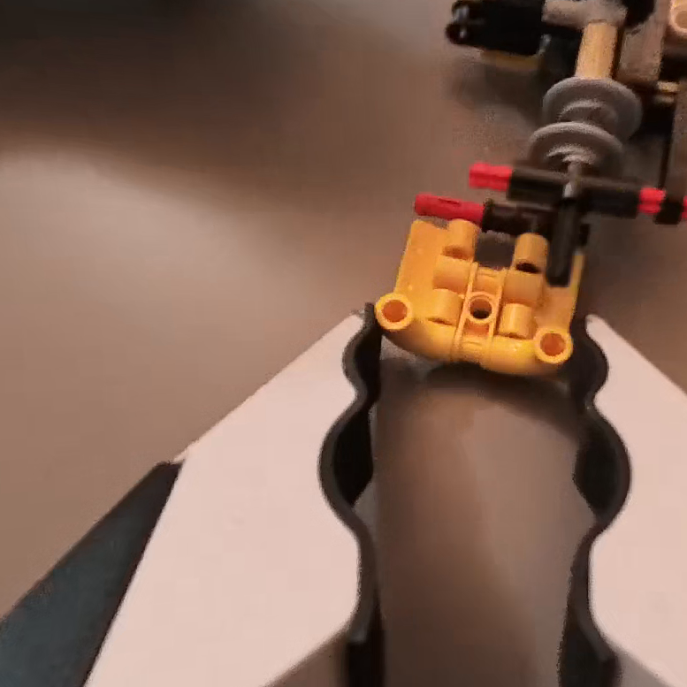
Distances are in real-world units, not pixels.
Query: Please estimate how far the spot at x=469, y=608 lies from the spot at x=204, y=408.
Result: 7.2 centimeters
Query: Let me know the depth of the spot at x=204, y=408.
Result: 16.6 centimeters
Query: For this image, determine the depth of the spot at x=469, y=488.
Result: 14.8 centimeters
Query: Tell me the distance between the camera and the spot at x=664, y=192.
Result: 12.2 centimeters
